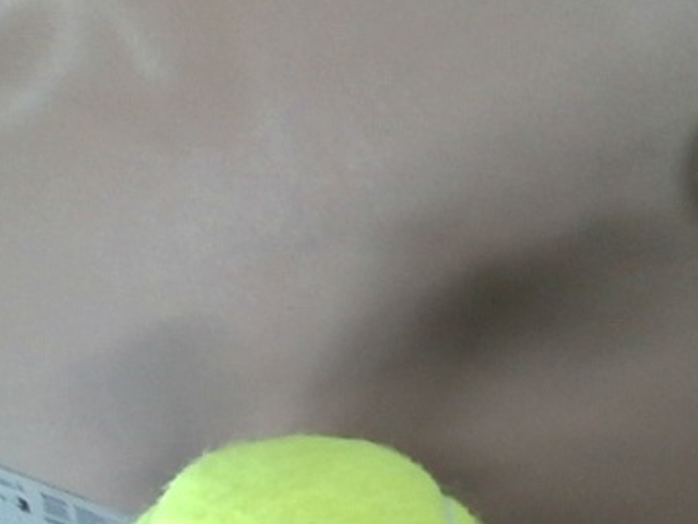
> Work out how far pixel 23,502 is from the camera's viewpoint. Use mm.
358
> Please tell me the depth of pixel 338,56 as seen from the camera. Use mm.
467
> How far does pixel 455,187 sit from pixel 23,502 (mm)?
277
